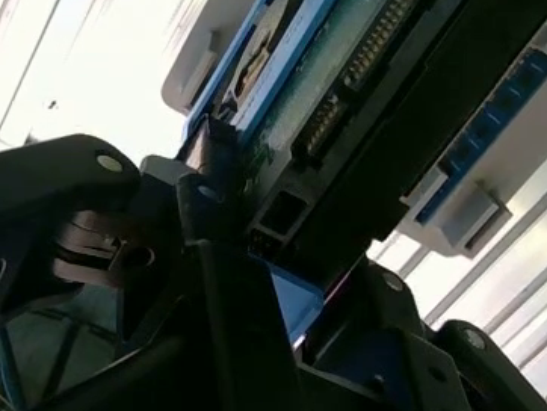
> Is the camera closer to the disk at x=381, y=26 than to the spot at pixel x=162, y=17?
Yes.
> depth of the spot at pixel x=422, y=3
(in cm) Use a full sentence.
From where the picture was taken, the spot at pixel x=422, y=3 is about 10.3 cm away.
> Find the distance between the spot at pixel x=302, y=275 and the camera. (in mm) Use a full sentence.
Looking through the camera, the spot at pixel x=302, y=275 is about 123 mm away.
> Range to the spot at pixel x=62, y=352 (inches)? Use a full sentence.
The spot at pixel x=62, y=352 sits 53.4 in from the camera.
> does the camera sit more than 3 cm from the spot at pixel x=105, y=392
Yes.
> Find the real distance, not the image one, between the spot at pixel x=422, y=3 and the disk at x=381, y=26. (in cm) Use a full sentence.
A string stretched from the spot at pixel x=422, y=3 to the disk at x=381, y=26 would measure 0.8 cm.
